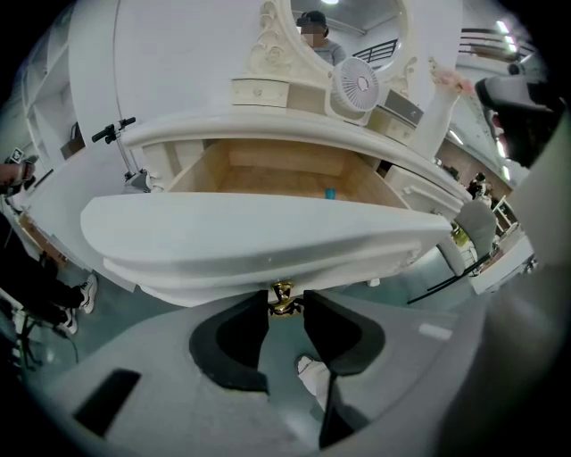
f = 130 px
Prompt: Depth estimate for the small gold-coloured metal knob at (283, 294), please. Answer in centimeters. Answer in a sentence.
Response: The range from the camera to the small gold-coloured metal knob at (283, 294) is 9.5 cm.

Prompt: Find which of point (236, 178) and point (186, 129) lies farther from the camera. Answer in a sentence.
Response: Of point (236, 178) and point (186, 129), the camera is farther from point (236, 178).

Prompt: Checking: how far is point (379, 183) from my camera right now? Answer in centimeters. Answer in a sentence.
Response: In this image, the depth of point (379, 183) is roughly 20.6 cm.

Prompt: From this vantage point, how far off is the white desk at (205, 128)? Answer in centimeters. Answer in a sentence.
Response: Relative to the camera, the white desk at (205, 128) sits at a depth of 13.3 cm.

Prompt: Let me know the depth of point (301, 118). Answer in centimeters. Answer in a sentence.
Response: From where the picture was taken, point (301, 118) is about 14.7 cm away.

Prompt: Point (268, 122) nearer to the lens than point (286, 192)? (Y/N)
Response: Y

